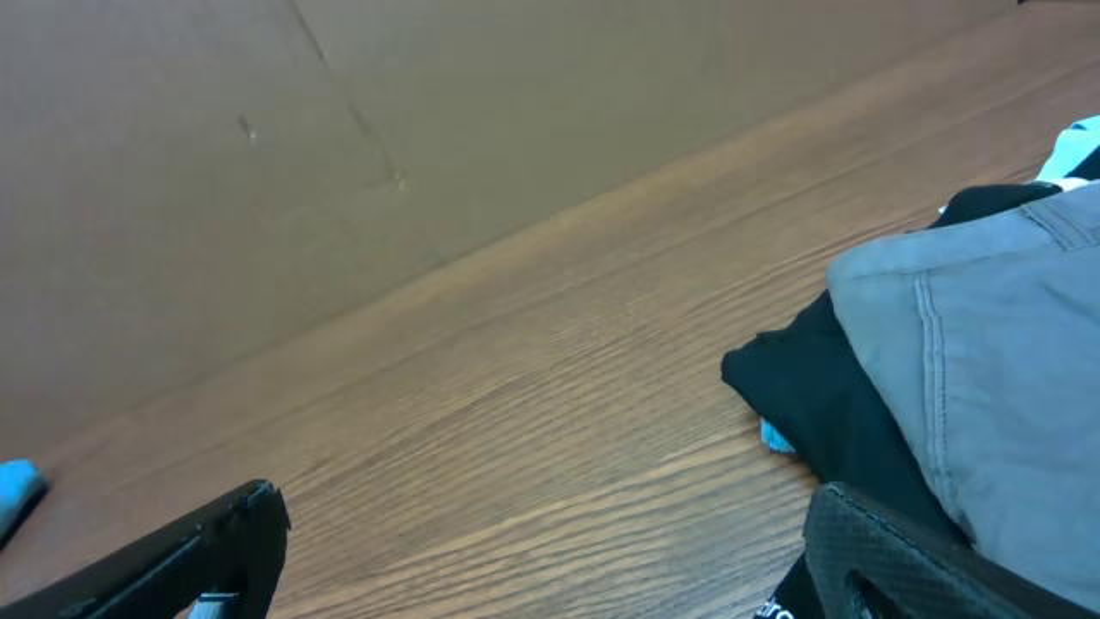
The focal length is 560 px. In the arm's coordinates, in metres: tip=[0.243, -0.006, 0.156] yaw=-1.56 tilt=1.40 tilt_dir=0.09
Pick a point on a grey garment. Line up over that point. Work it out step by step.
Grey garment: pixel (968, 298)
Where the gripper would land: below the picture
Error right in the picture ≈ 0.158 m
Error up in the picture ≈ 0.160 m
Picture right, in the arm's axes = (cos(yaw), sin(yaw)) = (cos(-1.56), sin(-1.56)) = (0.011, -1.000)
Picture up, in the arm's axes = (-sin(yaw), cos(yaw)) = (1.000, 0.011)
Move = error right * picture right + error up * picture up = 0.158 * (0.011, -1.000) + 0.160 * (1.000, 0.011) = (0.162, -0.156) m
Target = tip + move = (0.243, -0.006) + (0.162, -0.156) = (0.405, -0.162) m
Distance to move = sqrt(0.162^2 + (-0.156)^2) = 0.225 m
Lined up to begin with (within 0.02 m)? 0.225 >= 0.02, so no
